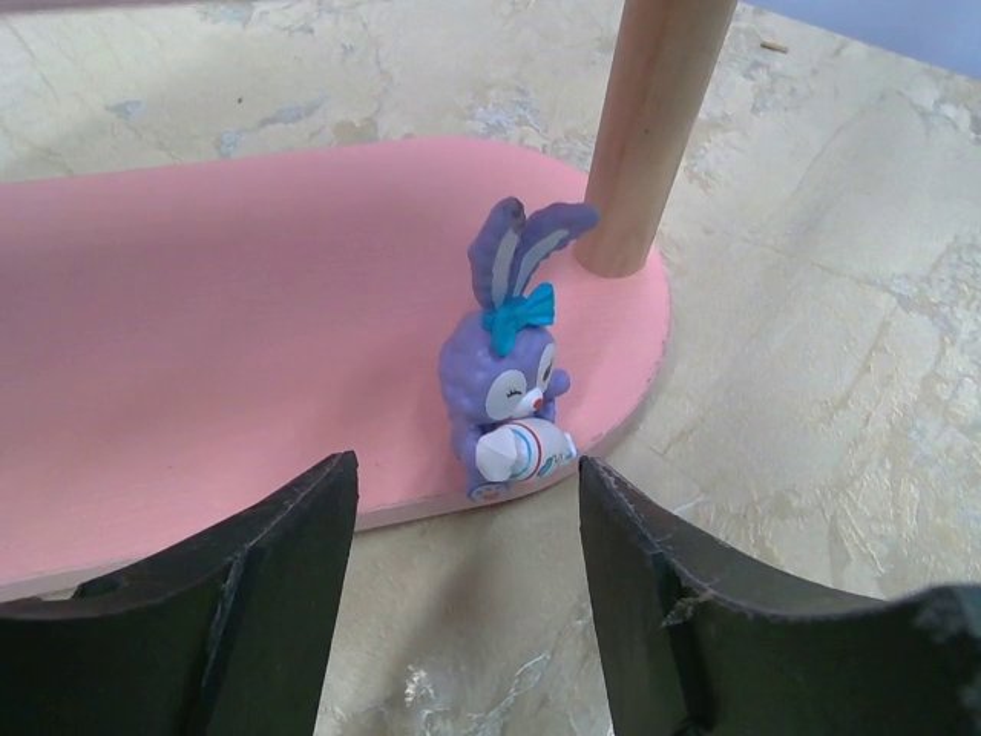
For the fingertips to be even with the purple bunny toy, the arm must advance 0.020 m.
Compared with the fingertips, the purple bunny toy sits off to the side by 0.009 m to the right.
